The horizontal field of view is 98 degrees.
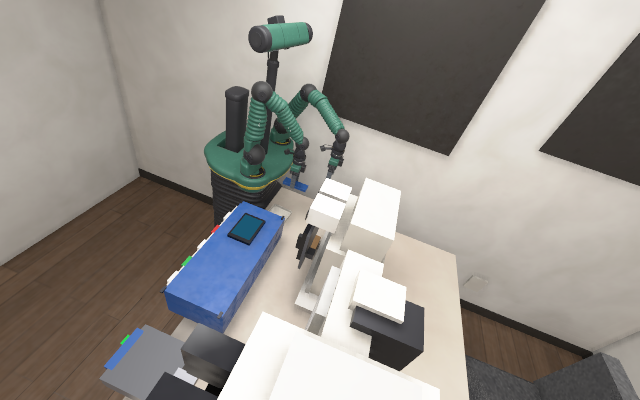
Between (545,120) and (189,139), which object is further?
(189,139)

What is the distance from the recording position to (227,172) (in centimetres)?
143.1

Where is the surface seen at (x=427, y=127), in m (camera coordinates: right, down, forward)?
(0.625, -0.421, 1.616)

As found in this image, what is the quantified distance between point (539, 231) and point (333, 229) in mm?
1551

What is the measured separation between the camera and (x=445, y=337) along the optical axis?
128.6 cm

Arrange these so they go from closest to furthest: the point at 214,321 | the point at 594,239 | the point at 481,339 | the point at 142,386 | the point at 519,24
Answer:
the point at 142,386 → the point at 214,321 → the point at 519,24 → the point at 594,239 → the point at 481,339

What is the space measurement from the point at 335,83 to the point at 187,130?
1285mm

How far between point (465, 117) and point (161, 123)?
2.20 m

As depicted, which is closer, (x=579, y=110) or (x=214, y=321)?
(x=214, y=321)

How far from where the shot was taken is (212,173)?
161.8cm

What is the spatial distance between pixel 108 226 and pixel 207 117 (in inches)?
47.18

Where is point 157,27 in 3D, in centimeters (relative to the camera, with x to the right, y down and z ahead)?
(-104.0, -110.4, 178.0)

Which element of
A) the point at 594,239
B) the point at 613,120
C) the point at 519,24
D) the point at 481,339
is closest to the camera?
the point at 519,24

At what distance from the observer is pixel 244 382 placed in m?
0.37

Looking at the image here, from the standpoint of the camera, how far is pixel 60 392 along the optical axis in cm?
144.6

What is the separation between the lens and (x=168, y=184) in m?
2.65

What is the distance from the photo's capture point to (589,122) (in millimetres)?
1368

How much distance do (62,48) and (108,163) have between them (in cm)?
89.5

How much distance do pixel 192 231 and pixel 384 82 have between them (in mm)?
1902

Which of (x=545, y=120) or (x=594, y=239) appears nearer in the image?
(x=545, y=120)

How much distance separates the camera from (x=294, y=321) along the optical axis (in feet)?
3.88

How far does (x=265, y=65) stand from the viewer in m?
1.71

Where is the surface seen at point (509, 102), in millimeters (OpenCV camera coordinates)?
(979, -504, 1436)
